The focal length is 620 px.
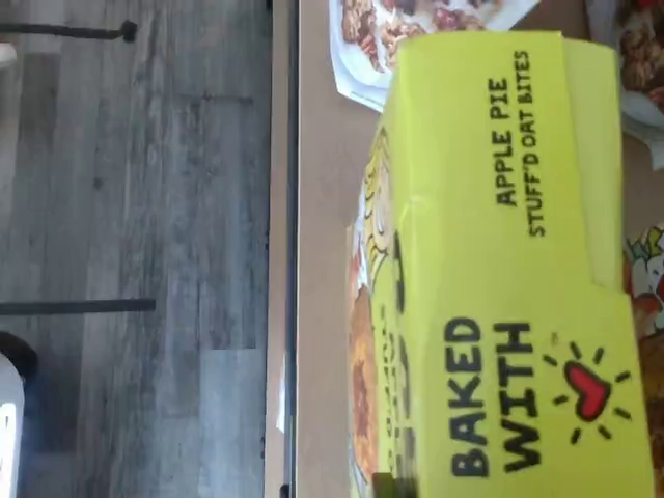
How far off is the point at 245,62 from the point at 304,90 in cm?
85.2

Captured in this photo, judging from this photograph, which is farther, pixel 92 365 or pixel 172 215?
pixel 172 215

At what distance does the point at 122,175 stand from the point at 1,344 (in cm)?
34.1

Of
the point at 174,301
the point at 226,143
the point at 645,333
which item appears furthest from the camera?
the point at 226,143

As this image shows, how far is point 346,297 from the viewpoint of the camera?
0.889 ft

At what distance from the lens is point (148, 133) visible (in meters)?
1.039

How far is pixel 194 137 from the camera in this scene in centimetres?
104.8

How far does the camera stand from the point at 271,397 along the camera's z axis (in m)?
0.900

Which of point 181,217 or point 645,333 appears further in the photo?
point 181,217

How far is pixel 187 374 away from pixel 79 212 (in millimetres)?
308

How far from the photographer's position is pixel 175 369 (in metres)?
0.958

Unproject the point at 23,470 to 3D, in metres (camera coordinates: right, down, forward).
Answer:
(-0.453, 0.300, 0.897)

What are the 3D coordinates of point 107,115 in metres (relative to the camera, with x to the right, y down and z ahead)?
(-0.384, -0.238, 1.036)

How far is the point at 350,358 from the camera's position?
255 mm

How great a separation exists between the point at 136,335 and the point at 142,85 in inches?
16.52

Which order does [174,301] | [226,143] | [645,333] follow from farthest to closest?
1. [226,143]
2. [174,301]
3. [645,333]

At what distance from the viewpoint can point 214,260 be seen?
3.296 ft

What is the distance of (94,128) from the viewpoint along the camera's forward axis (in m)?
1.028

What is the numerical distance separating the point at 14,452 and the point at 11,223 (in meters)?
0.448

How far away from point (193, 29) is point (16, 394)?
694 millimetres

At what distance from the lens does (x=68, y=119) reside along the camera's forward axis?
1.026 metres

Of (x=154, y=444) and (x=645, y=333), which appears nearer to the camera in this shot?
(x=645, y=333)

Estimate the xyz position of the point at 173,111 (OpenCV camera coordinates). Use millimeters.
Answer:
(-280, -249, 1054)
